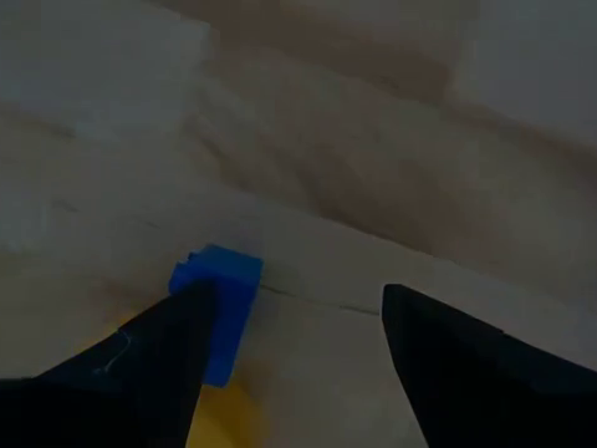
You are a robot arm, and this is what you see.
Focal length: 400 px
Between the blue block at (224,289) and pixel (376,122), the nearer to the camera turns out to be the blue block at (224,289).
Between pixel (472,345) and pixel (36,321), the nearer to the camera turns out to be pixel (472,345).
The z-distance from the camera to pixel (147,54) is 12.4 cm.
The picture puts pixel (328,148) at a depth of 13.2 cm.
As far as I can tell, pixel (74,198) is 12.8 cm from the camera.
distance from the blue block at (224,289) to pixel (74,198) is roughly 6.3 cm
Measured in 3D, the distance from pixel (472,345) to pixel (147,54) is 11.9 cm.
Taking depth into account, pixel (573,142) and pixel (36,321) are 18.9 cm apart.
